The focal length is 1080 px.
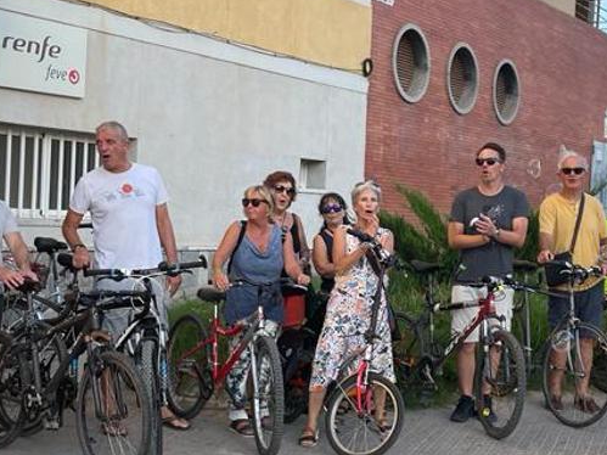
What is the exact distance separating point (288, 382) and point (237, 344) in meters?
0.71

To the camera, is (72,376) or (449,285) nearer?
(72,376)

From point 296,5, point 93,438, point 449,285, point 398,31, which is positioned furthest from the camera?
point 398,31

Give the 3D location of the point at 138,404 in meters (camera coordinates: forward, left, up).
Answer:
(5.70, 0.85, -0.92)

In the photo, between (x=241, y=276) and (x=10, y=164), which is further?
(x=10, y=164)

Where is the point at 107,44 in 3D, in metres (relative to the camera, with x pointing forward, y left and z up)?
(10.75, 1.89, 1.78)

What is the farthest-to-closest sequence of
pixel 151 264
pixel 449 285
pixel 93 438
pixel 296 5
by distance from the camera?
1. pixel 296 5
2. pixel 449 285
3. pixel 151 264
4. pixel 93 438

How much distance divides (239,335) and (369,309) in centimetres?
85

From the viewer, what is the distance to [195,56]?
38.9 ft

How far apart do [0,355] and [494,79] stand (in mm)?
14321

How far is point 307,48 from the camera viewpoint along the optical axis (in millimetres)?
13716

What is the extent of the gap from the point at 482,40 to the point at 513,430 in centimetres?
1271

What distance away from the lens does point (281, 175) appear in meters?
7.30

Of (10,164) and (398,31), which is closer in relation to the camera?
(10,164)

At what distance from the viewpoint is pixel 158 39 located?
1134cm

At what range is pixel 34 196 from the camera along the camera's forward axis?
1039 centimetres

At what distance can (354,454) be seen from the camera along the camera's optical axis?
643 cm

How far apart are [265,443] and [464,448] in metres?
1.36

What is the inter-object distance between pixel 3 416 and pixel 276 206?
2.14 metres

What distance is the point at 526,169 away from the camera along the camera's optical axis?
20802mm

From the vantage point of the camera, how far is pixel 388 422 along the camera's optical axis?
21.4ft

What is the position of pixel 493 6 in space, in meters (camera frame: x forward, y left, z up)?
(19.13, -3.38, 3.93)

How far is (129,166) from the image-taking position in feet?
24.2
